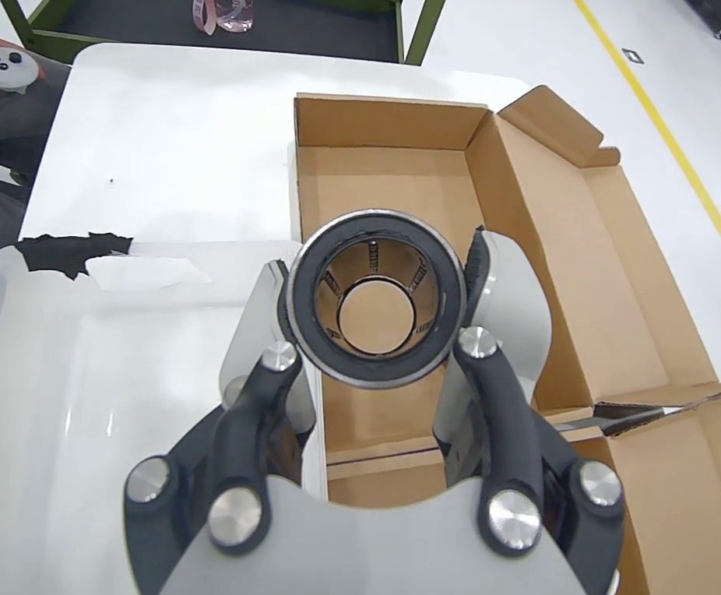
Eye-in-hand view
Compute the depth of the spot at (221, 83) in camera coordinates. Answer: The depth is 426 mm.
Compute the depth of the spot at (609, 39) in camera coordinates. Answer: The depth is 1789 mm.
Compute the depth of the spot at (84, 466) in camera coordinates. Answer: The depth is 287 mm.
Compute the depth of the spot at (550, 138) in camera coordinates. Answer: The depth is 429 mm.
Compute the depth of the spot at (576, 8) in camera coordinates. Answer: The depth is 1847 mm.
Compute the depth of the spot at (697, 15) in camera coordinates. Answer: The depth is 2288 mm.
